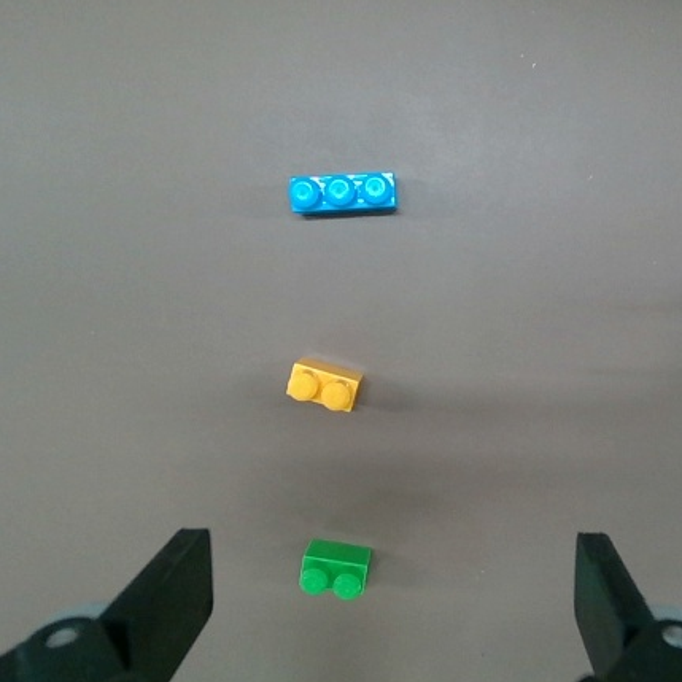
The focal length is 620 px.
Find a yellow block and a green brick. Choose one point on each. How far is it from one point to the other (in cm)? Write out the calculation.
Yellow block: pixel (323, 385), depth ≈ 56.6 cm
Green brick: pixel (337, 568), depth ≈ 58.7 cm
Gap across the image ≈ 17.8 cm
Depth gap = 58.7 − 56.6 = 2.1 cm
Total distance = √(gap across the image² + depth gap²) = √(17.8² + 2.1²) = 17.9 cm
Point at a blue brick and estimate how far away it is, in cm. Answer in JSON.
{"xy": [344, 194], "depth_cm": 54.3}
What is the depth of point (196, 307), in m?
0.60
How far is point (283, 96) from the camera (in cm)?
58.1
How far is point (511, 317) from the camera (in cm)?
60.6
